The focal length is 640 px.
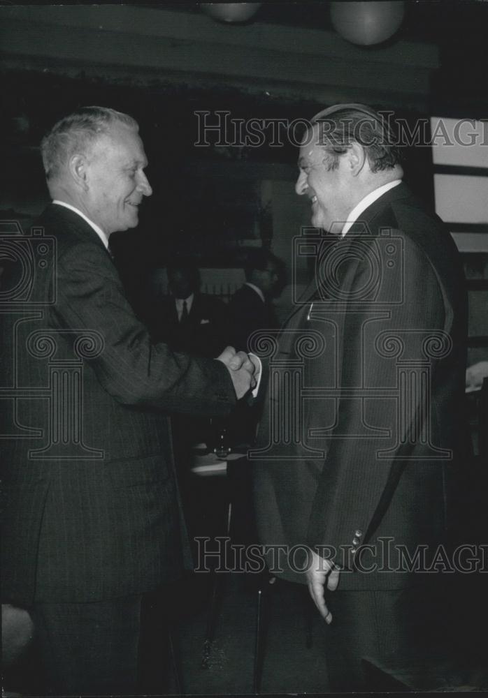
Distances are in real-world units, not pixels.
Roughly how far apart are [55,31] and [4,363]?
1396 mm

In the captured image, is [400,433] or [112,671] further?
[112,671]

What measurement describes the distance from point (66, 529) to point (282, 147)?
1820 millimetres

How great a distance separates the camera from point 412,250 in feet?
5.04

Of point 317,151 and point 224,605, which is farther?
point 224,605

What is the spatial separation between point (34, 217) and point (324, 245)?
115 cm

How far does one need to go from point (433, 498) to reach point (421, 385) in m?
0.30

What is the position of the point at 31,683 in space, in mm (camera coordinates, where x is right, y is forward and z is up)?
(-684, 2068, -1077)

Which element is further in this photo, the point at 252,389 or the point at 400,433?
the point at 252,389

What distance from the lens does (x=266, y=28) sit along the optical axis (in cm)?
252

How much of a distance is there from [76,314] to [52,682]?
3.45 ft

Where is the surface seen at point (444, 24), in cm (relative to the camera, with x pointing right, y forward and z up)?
(81, 261, 132)

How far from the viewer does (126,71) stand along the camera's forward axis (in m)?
2.56

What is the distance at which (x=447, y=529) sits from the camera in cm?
164

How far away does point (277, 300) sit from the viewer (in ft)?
8.93

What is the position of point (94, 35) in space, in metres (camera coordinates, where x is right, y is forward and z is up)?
(-0.57, 2.45, 1.19)

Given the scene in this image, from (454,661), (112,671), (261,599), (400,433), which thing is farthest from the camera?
(261,599)

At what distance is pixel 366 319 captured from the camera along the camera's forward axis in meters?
1.52

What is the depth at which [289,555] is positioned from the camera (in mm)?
1780

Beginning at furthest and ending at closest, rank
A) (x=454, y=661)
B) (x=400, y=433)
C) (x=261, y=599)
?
(x=261, y=599), (x=454, y=661), (x=400, y=433)

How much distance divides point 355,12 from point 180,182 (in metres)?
0.93

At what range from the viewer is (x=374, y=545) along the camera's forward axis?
1.57 metres

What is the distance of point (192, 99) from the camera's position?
8.69 ft
